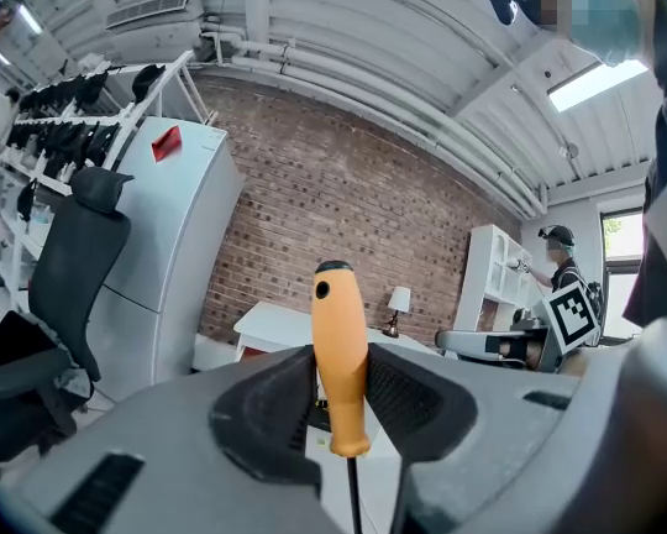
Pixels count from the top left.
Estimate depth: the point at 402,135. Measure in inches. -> 61.1 inches.
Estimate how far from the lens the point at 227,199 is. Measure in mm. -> 1013 millimetres.
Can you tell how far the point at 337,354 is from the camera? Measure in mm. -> 84 millimetres.
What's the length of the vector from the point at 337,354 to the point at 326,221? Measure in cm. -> 137.2 centimetres.
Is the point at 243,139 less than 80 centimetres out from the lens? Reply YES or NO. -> NO.
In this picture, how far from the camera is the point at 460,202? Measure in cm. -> 172.9 centimetres.
